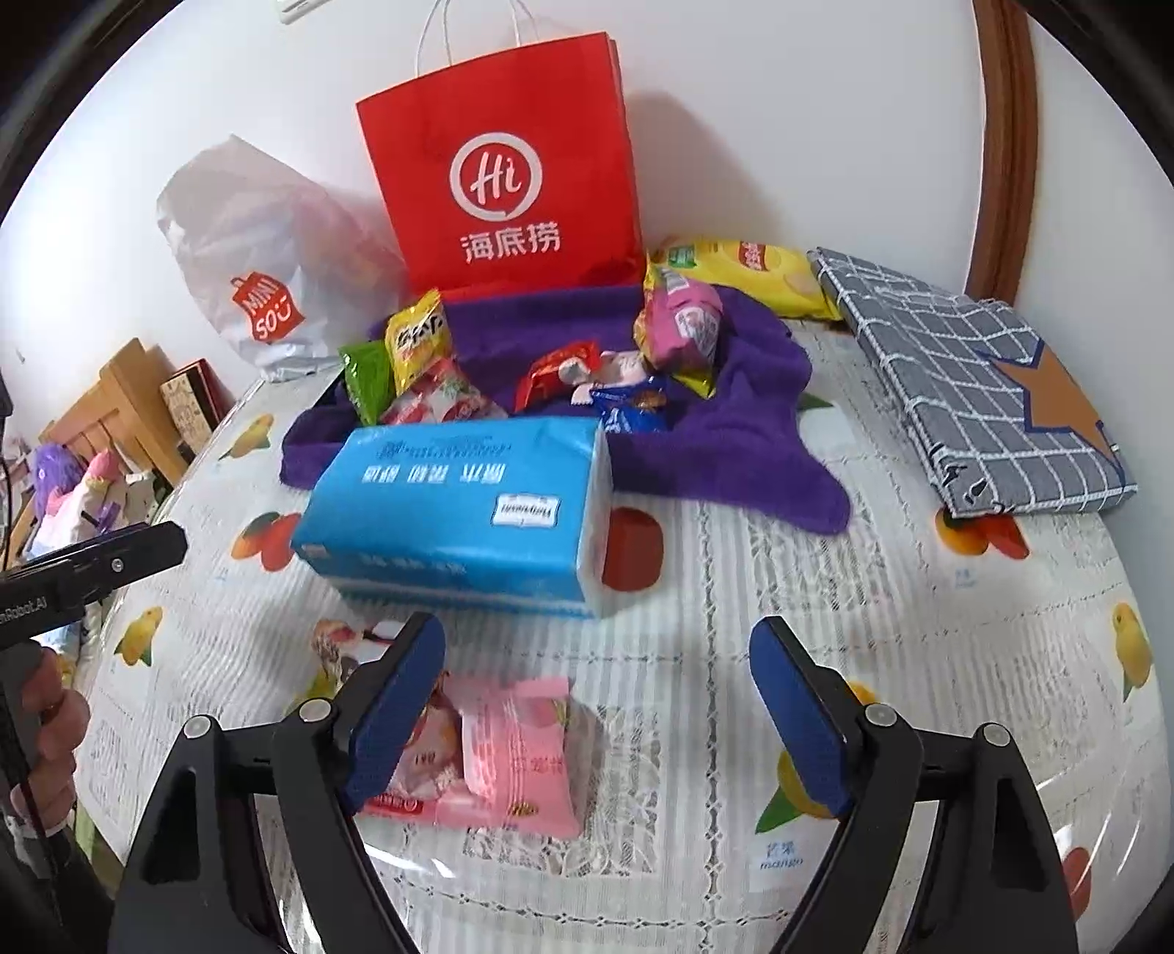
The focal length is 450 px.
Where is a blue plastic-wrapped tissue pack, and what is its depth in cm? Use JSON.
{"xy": [486, 514], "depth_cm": 18.3}
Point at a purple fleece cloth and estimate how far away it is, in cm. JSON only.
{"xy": [735, 448], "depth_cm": 22.3}
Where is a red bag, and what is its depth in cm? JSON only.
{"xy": [503, 157], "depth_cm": 28.8}
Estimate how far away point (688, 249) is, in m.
0.384
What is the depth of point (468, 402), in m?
0.286
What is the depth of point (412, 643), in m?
0.092
